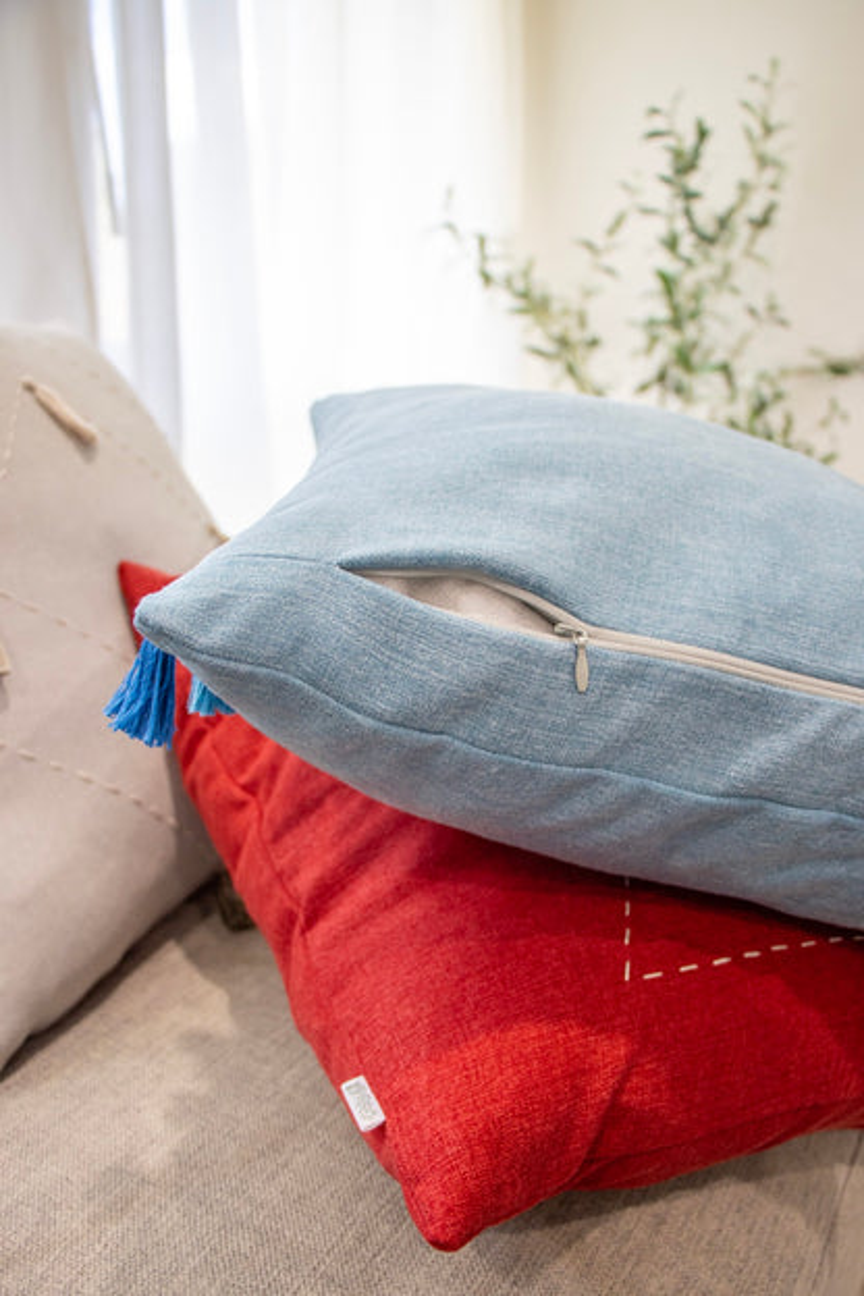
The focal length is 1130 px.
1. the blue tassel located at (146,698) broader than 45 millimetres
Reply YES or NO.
NO.
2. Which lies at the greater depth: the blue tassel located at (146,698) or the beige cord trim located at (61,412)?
The beige cord trim.
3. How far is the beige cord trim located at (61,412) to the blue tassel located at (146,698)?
29.9 centimetres.
